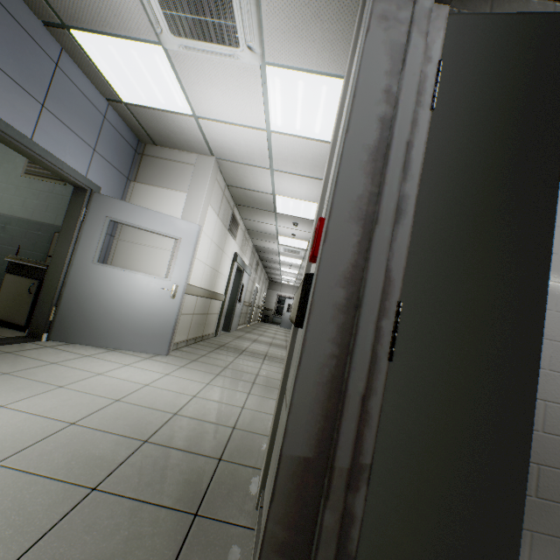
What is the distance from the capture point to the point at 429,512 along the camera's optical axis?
28.7 inches

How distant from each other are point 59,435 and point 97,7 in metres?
3.47

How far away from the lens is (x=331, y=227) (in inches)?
32.9

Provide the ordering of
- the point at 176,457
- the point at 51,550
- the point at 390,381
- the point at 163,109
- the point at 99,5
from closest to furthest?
the point at 390,381 < the point at 51,550 < the point at 176,457 < the point at 99,5 < the point at 163,109

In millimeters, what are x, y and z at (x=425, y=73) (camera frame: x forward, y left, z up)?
(890, -463, 655)

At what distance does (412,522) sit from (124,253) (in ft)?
16.0

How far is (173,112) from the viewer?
3.76 metres

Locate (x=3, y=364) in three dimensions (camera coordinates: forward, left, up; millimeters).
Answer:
(2570, 2534, -775)

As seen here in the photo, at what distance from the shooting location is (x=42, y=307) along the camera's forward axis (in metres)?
3.62

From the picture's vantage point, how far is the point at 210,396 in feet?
9.53

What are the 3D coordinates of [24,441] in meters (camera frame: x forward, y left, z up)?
(1.56, 1.43, -0.90)

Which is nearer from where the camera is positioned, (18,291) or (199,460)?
(199,460)

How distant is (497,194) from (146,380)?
3263mm

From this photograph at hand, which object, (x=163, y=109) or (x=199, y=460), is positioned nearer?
(x=199, y=460)

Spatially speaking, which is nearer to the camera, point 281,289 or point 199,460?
point 199,460

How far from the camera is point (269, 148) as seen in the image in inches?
162

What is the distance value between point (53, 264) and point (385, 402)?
4.41 meters

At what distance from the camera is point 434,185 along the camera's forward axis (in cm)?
85

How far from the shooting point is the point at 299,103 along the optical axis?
10.2 feet

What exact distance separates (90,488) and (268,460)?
85 centimetres

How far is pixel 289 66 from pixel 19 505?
11.6ft

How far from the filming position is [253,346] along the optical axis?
23.6 ft

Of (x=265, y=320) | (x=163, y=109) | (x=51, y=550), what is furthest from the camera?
(x=265, y=320)
